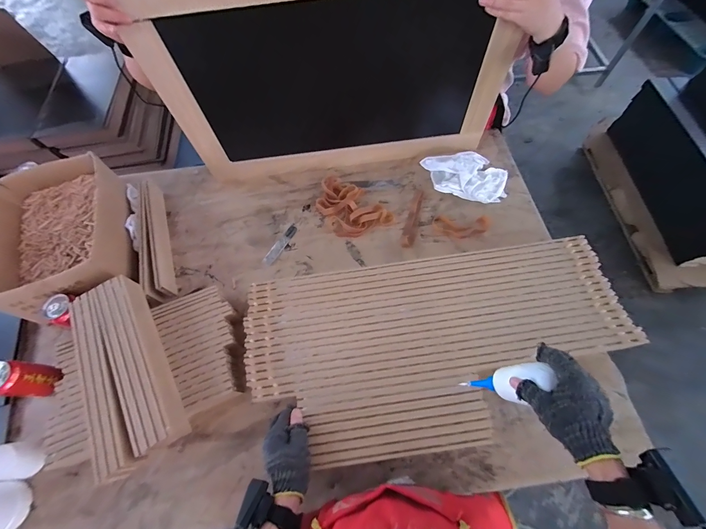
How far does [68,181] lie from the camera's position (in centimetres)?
80.5

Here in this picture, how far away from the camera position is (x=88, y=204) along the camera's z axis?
790 mm

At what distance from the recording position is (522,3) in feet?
1.89

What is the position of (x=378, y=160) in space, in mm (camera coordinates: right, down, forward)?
(78, -311, 914)

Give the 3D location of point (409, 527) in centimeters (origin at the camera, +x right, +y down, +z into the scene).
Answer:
(7.4, 34.5, 40.1)

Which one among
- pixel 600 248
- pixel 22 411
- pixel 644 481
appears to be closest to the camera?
pixel 644 481

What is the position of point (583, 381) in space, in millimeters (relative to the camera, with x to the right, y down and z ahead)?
(306, 155, 406)

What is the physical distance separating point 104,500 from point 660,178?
7.552 ft

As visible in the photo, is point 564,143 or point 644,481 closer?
point 644,481

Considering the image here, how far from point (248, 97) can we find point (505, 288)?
0.74m

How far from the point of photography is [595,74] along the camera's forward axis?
2.07 meters

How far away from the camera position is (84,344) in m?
0.59

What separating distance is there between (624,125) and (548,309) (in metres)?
1.71

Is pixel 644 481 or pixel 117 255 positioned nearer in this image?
pixel 644 481

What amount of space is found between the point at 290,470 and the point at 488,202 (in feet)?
2.48

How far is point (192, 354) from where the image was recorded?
0.63 meters

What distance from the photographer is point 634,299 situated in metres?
1.50

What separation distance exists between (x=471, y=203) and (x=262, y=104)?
60.2cm

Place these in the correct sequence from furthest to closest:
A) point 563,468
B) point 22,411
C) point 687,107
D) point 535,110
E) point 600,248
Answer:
1. point 535,110
2. point 600,248
3. point 687,107
4. point 22,411
5. point 563,468

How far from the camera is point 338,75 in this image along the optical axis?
81.1 centimetres

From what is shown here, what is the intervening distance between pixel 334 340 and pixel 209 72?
2.067ft

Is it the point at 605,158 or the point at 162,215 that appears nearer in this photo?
the point at 162,215

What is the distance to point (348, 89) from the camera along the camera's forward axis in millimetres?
844
